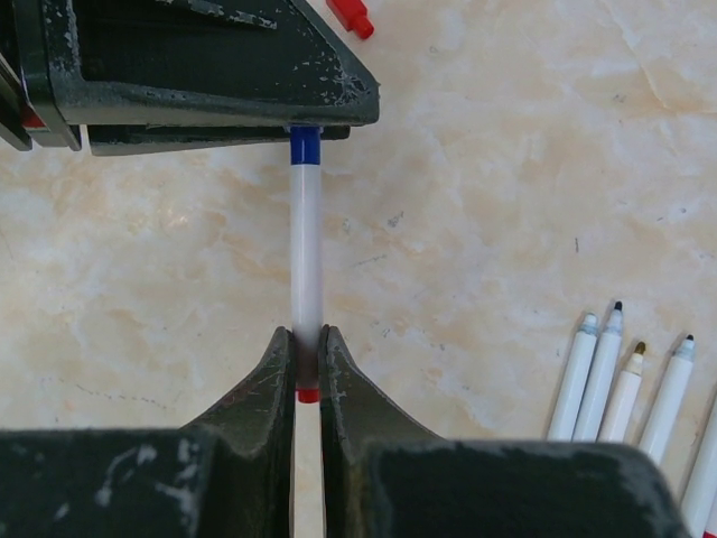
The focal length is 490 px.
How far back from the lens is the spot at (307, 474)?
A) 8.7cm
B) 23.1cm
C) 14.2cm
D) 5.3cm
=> B) 23.1cm
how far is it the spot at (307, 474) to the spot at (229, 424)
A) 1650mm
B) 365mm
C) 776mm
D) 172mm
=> D) 172mm
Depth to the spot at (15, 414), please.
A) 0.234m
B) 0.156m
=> A) 0.234m
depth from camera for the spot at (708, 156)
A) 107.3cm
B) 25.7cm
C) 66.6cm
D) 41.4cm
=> B) 25.7cm
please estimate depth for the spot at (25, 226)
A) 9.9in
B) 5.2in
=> A) 9.9in
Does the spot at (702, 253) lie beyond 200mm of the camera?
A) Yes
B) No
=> A) Yes
